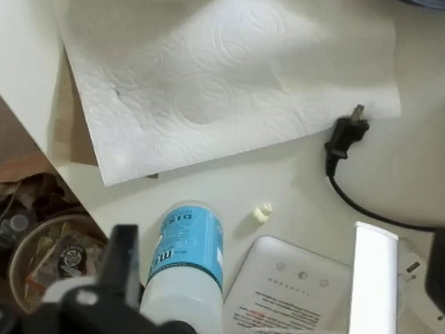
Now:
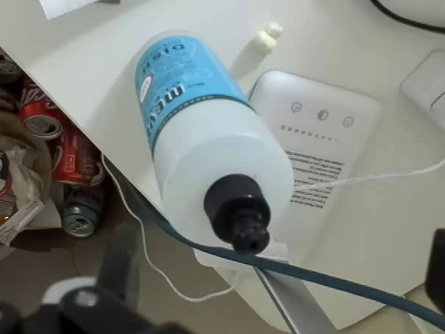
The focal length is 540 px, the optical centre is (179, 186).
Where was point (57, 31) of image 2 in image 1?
[114, 191]
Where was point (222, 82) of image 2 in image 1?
[200, 252]
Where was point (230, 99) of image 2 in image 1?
[198, 267]
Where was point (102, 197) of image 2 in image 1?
hidden
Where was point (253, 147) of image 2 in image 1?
[193, 305]
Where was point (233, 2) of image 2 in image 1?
[237, 186]
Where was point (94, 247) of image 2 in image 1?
out of view
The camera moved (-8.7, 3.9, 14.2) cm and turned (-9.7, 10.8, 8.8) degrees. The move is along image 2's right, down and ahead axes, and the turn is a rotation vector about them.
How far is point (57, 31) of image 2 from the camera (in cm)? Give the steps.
Match in image 1: (114, 191)
Lens distortion: small
Corrected for the turn = (114, 191) rotated by (9.7, -10.8, -8.8) degrees = (0, 116)
Parallax in y = 116 - 31 = 85 px
Pixels from centre = 116 - 186 = -70 px
Depth = (focal length * move down - pixels from centre * move ahead) / parallax = (540 * 3.9 - (-70) * 14.2) / 85 = (2106 - (-994)) / 85 = 3100 / 85 = 36.5 cm
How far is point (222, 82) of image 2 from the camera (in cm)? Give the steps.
Match in image 1: (200, 252)
Lens distortion: small
Corrected for the turn = (200, 252) rotated by (9.7, -10.8, -8.8) degrees = (101, 164)
Parallax in x = 101 - 222 = -121 px
Pixels from centre = 101 - 179 = -78 px
Depth = (focal length * move right - pixels from centre * move ahead) / parallax = (540 * (-8.7) - (-78) * 14.2) / (-121) = (-4698 - (-1107.6)) / (-121) = -3590.4 / (-121) = 29.7 cm
